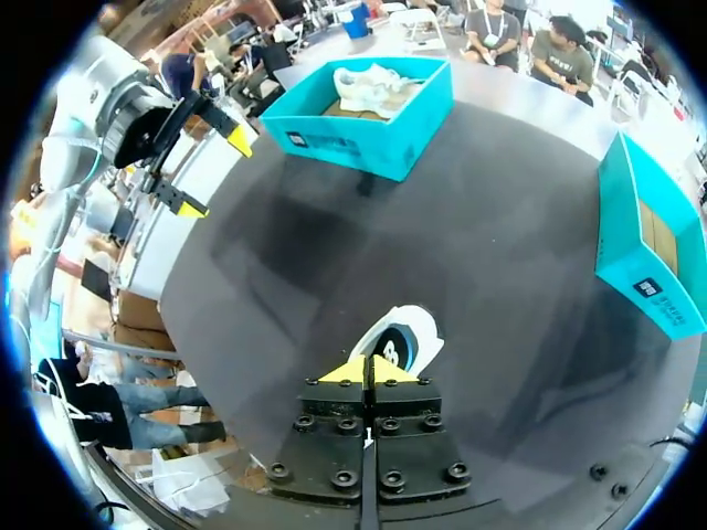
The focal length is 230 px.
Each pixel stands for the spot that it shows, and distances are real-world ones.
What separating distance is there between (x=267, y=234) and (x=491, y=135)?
55.0 centimetres

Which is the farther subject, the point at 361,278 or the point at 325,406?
the point at 361,278

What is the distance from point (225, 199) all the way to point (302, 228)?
1.137 feet

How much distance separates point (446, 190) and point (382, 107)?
0.923 ft

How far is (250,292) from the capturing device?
17.42 inches

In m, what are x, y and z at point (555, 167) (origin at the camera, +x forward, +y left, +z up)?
(0.341, -0.397, 0.224)

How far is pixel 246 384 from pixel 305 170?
49.6cm

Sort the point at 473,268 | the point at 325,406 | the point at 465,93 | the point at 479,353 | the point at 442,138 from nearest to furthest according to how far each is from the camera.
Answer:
the point at 325,406 < the point at 479,353 < the point at 473,268 < the point at 442,138 < the point at 465,93

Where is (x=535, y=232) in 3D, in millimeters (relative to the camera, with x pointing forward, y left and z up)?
(323, -285, 68)

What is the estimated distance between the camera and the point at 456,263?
1.143 feet

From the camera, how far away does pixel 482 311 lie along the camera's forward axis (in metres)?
0.32

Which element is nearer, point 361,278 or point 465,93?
point 361,278

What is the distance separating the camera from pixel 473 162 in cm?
39.5

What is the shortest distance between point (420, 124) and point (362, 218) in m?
0.21

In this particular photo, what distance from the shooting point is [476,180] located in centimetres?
38.1

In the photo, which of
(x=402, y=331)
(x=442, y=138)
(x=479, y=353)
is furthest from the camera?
(x=442, y=138)

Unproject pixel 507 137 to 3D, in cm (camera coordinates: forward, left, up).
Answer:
(39.2, -31.1, 30.3)

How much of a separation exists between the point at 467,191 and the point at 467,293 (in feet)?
0.62

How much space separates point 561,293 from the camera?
28.2cm

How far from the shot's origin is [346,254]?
1.329 ft

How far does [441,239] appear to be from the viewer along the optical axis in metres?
0.37

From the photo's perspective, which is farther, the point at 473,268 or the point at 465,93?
the point at 465,93

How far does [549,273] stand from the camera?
0.30 metres
